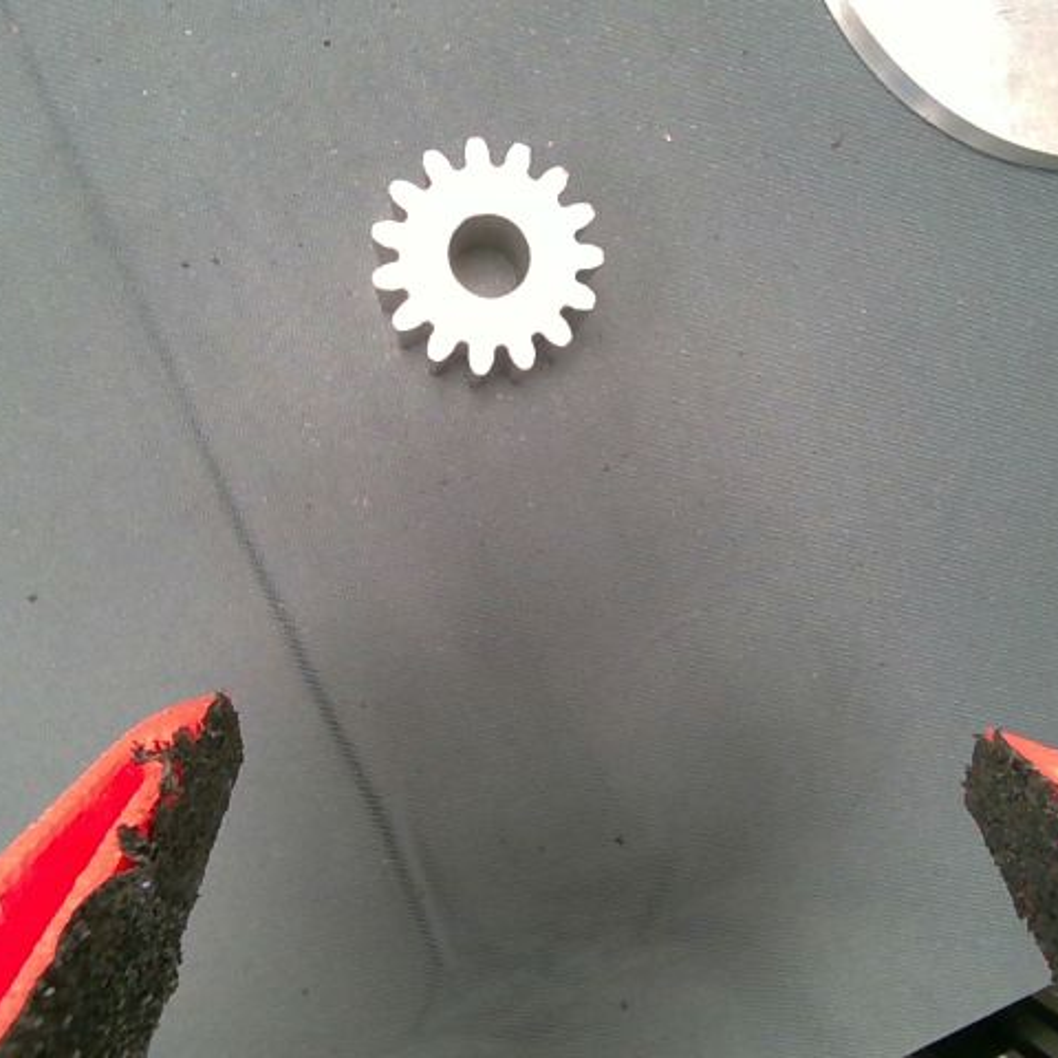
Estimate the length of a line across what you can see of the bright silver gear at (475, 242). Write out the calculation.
True size: about 3.6 cm
Opposite edges: (425, 171), (544, 339)
Apparent size = sqrt((544 - 425)^2 + (339 - 171)^2) = 206 px
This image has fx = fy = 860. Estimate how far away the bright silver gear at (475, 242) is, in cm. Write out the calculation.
Depth = focal length * true size / apparent size = 860 * 3.6 / 206 = 15.0 cm
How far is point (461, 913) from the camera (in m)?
0.19
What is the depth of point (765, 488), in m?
0.19
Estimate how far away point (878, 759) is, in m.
0.20
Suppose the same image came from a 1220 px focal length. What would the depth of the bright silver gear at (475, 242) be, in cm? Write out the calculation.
Depth = focal length * true size / apparent size = 1220 * 3.6 / 206 = 21.3 cm
